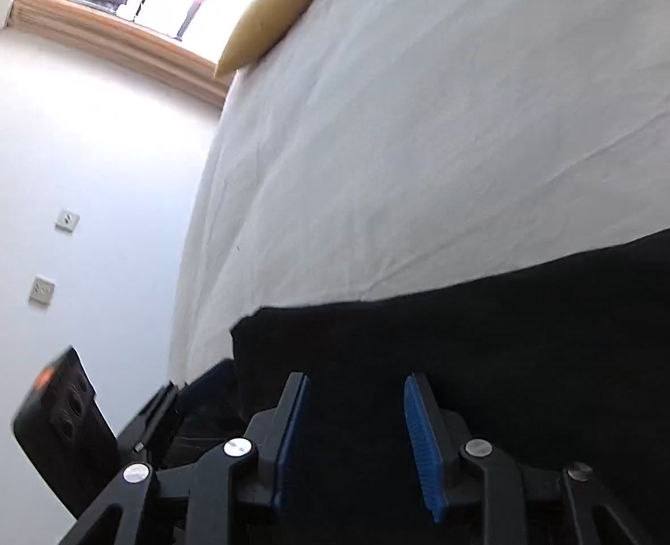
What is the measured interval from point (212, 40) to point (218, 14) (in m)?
0.24

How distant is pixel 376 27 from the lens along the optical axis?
334 mm

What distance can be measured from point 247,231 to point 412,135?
0.752 ft

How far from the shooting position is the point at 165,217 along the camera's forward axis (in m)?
1.52

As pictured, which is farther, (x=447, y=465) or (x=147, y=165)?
(x=147, y=165)

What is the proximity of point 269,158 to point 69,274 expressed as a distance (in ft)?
3.76

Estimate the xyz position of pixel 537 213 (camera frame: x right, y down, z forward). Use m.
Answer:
(0.088, -0.027, 0.135)

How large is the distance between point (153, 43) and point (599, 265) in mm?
2674

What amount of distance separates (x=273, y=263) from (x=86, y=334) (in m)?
1.12

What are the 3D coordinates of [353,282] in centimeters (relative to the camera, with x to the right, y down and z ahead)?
(1.2, 0.6, 21.7)

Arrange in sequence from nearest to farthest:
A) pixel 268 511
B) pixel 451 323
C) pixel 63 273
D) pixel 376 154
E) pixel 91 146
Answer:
1. pixel 268 511
2. pixel 451 323
3. pixel 376 154
4. pixel 63 273
5. pixel 91 146

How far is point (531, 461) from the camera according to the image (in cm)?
8.5

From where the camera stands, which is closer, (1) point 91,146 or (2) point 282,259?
(2) point 282,259

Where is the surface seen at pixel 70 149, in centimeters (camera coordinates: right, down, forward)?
(-130.0, -61.7, 128.5)

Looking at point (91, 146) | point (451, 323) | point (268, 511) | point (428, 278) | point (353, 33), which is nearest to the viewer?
point (268, 511)

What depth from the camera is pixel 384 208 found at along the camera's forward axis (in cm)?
21.8

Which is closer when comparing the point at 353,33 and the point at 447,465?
the point at 447,465

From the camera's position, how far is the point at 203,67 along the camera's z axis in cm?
204.9

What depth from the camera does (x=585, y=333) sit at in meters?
0.09

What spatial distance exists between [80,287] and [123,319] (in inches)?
8.62

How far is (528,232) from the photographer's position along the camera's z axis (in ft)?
0.45

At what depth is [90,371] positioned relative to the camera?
0.96 m

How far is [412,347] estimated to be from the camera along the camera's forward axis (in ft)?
0.44
